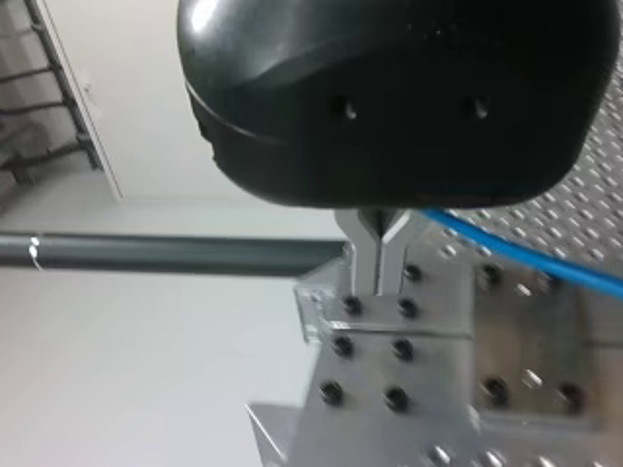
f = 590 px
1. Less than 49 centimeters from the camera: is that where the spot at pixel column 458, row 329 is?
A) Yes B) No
A
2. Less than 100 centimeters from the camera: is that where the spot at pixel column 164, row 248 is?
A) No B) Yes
B
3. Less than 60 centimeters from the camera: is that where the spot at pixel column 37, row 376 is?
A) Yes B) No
B
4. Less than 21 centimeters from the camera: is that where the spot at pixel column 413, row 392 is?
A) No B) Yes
A
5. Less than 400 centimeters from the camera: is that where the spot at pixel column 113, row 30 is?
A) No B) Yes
B
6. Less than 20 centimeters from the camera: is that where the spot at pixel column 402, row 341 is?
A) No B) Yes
A
